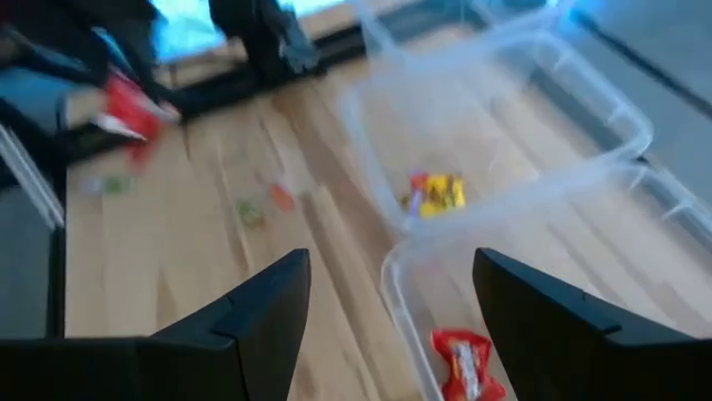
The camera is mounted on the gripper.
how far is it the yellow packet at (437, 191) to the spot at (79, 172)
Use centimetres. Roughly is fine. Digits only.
56
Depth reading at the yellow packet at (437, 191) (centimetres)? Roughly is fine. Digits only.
44
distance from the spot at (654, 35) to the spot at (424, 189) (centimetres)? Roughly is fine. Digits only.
224
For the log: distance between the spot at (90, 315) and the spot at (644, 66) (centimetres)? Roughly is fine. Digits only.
234
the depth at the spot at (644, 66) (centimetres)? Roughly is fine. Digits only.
178
